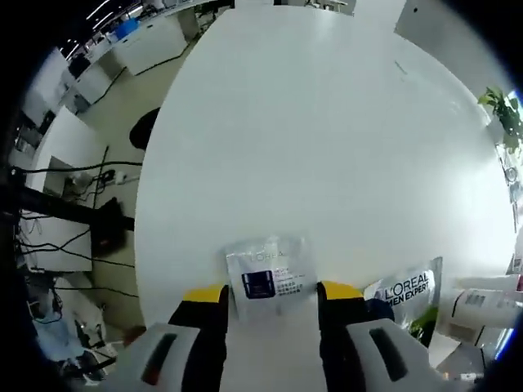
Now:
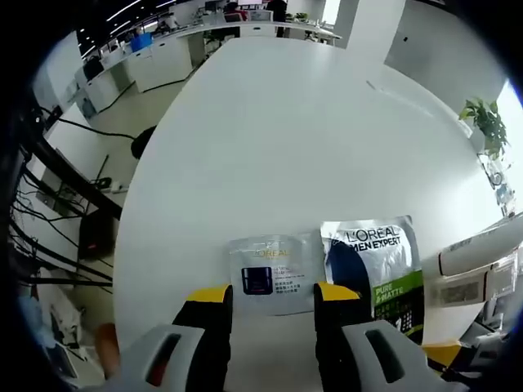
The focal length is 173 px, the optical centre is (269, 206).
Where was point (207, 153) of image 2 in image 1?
[224, 194]
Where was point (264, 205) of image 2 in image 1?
[305, 269]
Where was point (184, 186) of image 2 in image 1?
[203, 246]
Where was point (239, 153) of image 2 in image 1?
[267, 194]
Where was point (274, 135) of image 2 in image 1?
[309, 160]
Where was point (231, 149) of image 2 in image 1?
[255, 185]
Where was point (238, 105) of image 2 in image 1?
[252, 106]
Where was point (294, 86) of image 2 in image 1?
[320, 70]
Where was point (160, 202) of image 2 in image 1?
[179, 266]
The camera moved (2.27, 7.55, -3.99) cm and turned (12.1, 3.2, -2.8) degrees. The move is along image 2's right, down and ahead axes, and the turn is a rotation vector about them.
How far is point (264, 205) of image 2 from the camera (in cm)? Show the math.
Same point in image 1: (305, 269)
Lens distortion: small
With the camera's turn undone = (305, 269) rotated by (-12.1, -3.2, 2.8) degrees = (294, 315)
Parallax in y = 315 - 205 = 110 px
Pixels from centre = 315 - 206 = 109 px
Depth = (focal length * move down - pixels from centre * move ahead) / parallax = (173 * 7.55 - 109 * (-3.99)) / 110 = (1306.15 - (-434.91)) / 110 = 1741.06 / 110 = 15.8 cm
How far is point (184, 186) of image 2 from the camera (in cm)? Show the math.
Same point in image 1: (203, 246)
Lens distortion: too large to triangulate
Depth: about 15.8 cm
